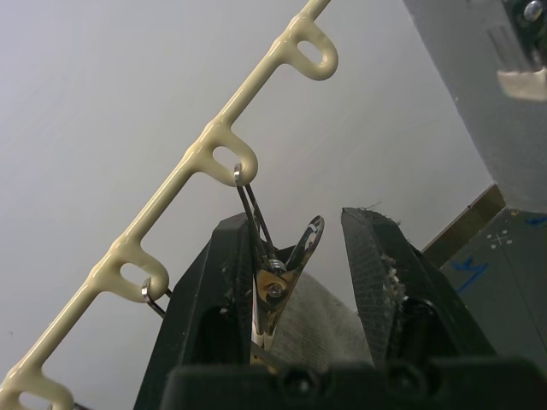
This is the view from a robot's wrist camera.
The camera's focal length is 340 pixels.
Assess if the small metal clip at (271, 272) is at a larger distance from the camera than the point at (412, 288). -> yes
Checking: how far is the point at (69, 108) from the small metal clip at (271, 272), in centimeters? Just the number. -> 71.3
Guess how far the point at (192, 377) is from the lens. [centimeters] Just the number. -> 4.9
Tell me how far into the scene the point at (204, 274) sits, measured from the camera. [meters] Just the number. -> 0.072
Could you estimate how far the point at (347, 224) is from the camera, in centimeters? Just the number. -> 9.9
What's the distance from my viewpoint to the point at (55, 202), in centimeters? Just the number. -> 68.2
